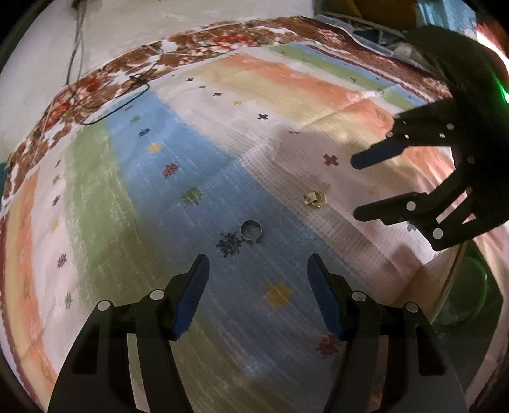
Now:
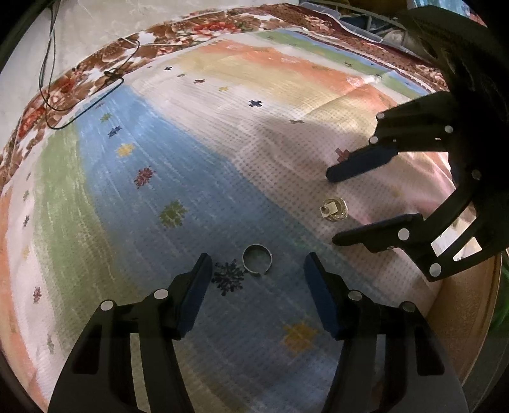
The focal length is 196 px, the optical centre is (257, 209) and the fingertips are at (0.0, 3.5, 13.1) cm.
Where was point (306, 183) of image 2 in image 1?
[294, 179]
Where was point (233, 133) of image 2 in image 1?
[241, 139]
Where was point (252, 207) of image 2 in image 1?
[251, 194]
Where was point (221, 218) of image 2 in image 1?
[228, 201]
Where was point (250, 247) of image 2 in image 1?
[246, 221]
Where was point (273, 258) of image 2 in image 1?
[263, 230]
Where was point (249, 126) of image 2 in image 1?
[255, 135]
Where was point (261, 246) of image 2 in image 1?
[255, 221]
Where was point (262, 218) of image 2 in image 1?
[258, 203]
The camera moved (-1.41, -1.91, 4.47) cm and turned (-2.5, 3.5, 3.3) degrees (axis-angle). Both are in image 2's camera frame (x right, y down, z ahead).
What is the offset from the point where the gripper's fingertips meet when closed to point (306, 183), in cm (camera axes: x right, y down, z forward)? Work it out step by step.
Same point in image 1: (294, 179)
Lens distortion: small
With the camera's turn undone = (294, 179) rotated by (2.5, -3.5, -3.3) degrees = (280, 169)
Shift in x = 280 - 306 = -26 px
Pixels from centre = 280 - 257 = 23 px
Depth = (focal length * move right - pixels from centre * move ahead) / shift = (196 * (-1.41) - 23 * 4.47) / (-26) = (-276.36 - 102.81) / (-26) = -379.17 / (-26) = 14.6 cm
Right of the camera = (x - centre x) * depth / focal length = (306 - 257) * 14.6 / 196 = 3.6 cm
Down from the camera = (y - centre y) * depth / focal length = (183 - 209) * 14.6 / 196 = -1.9 cm
From the fingertips = (right, down, depth) - fingertips = (3.6, -1.9, 14.6) - (0.0, 3.5, 13.1) = (3.6, -5.4, 1.5) cm
Between the fingers? no
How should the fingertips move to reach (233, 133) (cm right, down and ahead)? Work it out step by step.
Same point in image 1: (241, 139)
Lens distortion: small
With the camera's turn undone = (241, 139) rotated by (2.5, -3.5, -3.3) degrees = (224, 130)
Shift in x = 224 - 233 = -9 px, too small to triangulate
Depth by eye ≈ 17.1 cm
Right of the camera ≈ -2.3 cm
Down from the camera ≈ -7.1 cm
From the fingertips = (right, down, depth) - fingertips = (-2.3, -7.1, 17.1) - (0.0, 3.5, 13.1) = (-2.3, -10.6, 4.0) cm
Between the fingers? no
